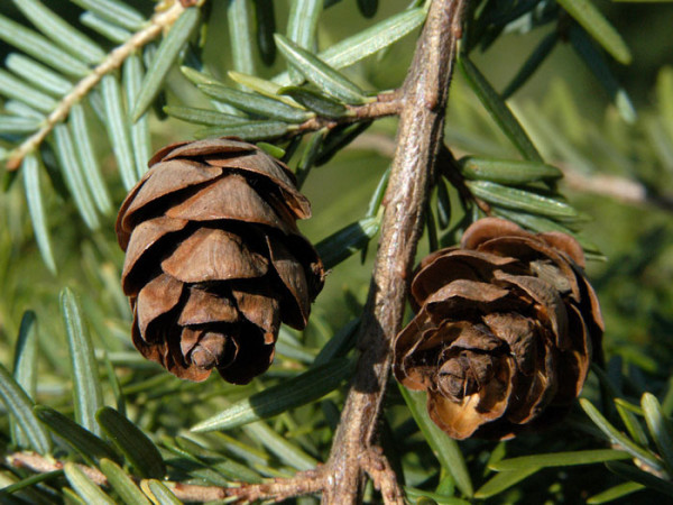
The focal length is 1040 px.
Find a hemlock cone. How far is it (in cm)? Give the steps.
Position in the image: (215, 259)
Edges: (215, 140), (224, 378)
Apparent size = √((224 − 215)² + (378 − 140)²) = 238 px
Physical size ≈ 1.8 cm
Depth = focal length × physical size / apparent size = 1040 × 1.8 / 238 = 7.9 cm
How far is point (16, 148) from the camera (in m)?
0.11
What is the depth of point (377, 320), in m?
0.09
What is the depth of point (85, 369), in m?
0.09
